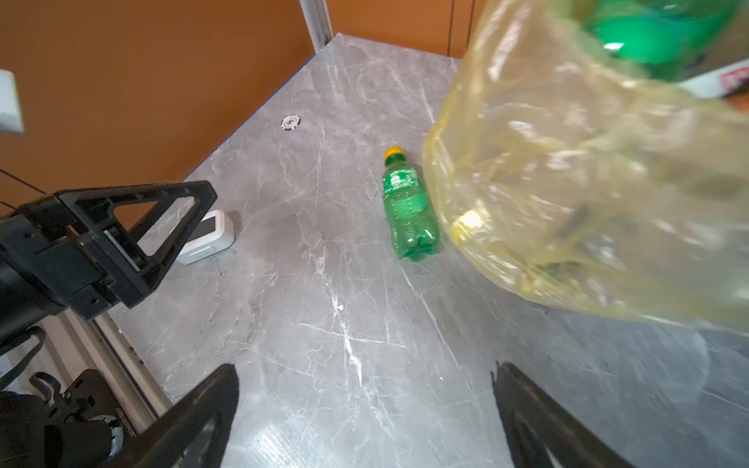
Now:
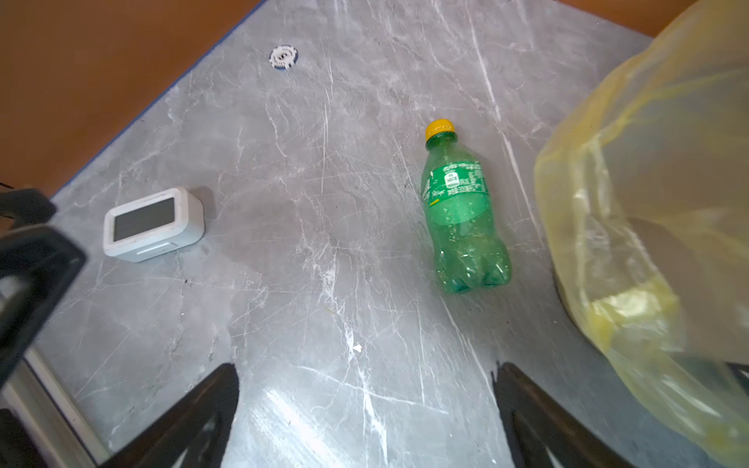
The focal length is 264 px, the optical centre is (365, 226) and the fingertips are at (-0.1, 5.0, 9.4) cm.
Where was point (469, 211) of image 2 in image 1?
[407, 198]
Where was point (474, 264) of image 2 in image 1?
[411, 233]
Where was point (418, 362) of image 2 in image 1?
[384, 313]
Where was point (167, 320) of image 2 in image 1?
[207, 301]
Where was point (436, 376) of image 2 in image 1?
[398, 322]
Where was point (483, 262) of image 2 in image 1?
[416, 229]
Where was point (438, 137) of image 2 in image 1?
[391, 157]
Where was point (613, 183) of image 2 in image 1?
[450, 154]
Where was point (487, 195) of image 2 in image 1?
[420, 188]
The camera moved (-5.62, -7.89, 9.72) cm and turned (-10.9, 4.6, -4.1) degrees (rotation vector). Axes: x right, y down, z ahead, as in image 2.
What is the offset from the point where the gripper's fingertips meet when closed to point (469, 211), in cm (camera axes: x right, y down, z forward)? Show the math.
In image 1: (407, 198)
Lens distortion: small
With the camera's turn undone = (407, 198) rotated by (10.9, -4.6, 4.1) degrees = (390, 149)
Shift in x = 390 - 469 = -79 px
Pixels from centre = 390 - 365 = 25 px
Depth = (focal length * move right - pixels from centre * move ahead) / shift = (264 * (-5.62) - 25 * 9.72) / (-79) = (-1483.68 - 243) / (-79) = -1726.68 / (-79) = 21.9 cm
Right of the camera = (x - centre x) * depth / focal length = (469 - 365) * 21.9 / 264 = 8.6 cm
Down from the camera = (y - centre y) * depth / focal length = (211 - 226) * 21.9 / 264 = -1.2 cm
From the fingertips = (right, down, depth) - fingertips = (8.6, -1.2, 21.9) - (-0.1, 5.0, 9.4) = (8.7, -6.2, 12.5) cm
If I closed now, would that point be between the fingertips? no
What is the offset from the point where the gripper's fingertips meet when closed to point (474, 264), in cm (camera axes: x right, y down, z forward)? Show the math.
In image 1: (411, 233)
Lens distortion: small
With the camera's turn undone = (411, 233) rotated by (10.9, -4.6, 4.1) degrees = (391, 185)
Shift in x = 391 - 474 = -83 px
Pixels from centre = 391 - 365 = 26 px
Depth = (focal length * move right - pixels from centre * move ahead) / shift = (264 * (-5.62) - 26 * 9.72) / (-83) = (-1483.68 - 252.72) / (-83) = -1736.4 / (-83) = 20.9 cm
Right of the camera ≈ 8.6 cm
Down from the camera ≈ 2.8 cm
From the fingertips = (right, down, depth) - fingertips = (8.6, 2.8, 20.9) - (-0.1, 5.0, 9.4) = (8.7, -2.2, 11.5) cm
If I closed now, would that point be between the fingertips? no
